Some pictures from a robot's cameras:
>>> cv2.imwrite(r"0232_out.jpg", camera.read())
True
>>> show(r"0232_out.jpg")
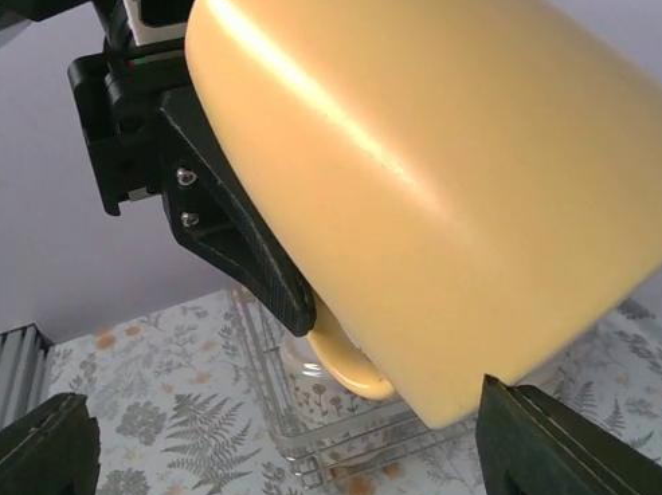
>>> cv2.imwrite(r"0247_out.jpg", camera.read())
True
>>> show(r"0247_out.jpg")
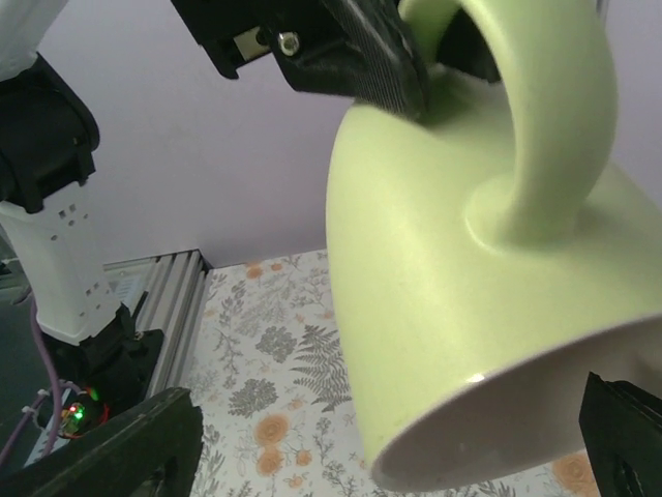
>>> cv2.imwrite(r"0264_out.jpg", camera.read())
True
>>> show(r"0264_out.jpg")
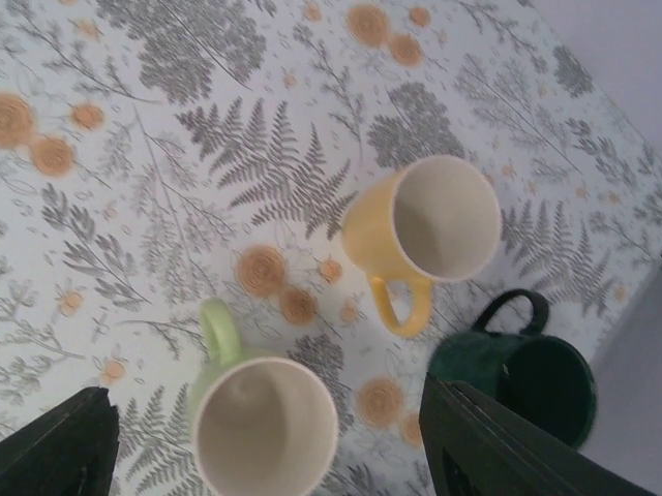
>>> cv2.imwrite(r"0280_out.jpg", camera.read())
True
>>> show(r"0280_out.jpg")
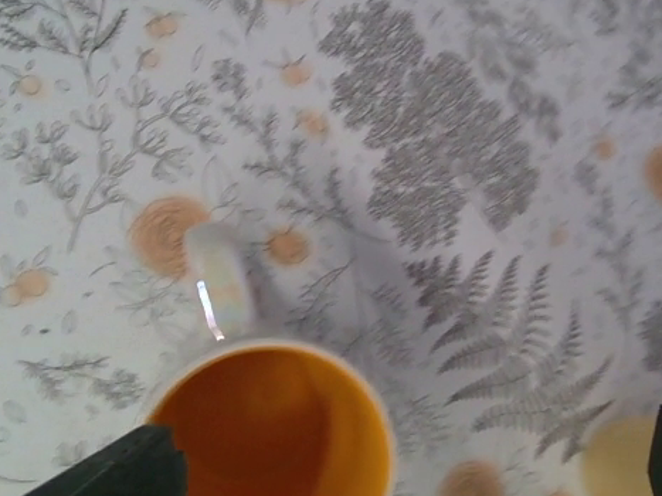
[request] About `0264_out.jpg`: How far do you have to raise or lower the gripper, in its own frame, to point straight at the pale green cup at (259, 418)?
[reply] Down 183 mm
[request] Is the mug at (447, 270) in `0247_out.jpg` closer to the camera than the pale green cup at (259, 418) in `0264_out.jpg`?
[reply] Yes
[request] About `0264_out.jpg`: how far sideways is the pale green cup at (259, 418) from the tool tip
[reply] Left 15 mm
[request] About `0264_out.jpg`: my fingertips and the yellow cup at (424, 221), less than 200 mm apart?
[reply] No
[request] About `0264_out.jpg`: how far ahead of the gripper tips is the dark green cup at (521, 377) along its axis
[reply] 208 mm
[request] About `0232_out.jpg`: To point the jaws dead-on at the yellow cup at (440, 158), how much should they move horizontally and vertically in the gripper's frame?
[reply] Right 22 mm; up 41 mm
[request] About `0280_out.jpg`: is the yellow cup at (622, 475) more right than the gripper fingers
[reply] Yes
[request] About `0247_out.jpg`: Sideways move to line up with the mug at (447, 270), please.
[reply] Right 8 mm
